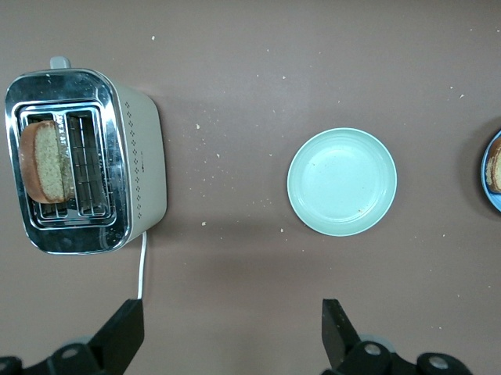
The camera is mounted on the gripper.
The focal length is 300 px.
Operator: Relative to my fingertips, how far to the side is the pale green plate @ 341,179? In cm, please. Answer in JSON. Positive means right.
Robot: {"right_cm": 17.5}
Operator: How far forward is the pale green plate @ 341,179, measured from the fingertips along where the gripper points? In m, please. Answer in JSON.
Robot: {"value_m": 0.407}
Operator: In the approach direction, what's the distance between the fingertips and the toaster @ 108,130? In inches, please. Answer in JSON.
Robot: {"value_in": 9.3}
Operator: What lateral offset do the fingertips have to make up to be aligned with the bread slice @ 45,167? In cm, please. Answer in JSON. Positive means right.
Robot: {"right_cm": -24.2}
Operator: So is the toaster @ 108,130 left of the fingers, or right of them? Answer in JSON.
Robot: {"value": "left"}
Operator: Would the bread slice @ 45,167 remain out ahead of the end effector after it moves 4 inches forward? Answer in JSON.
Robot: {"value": true}
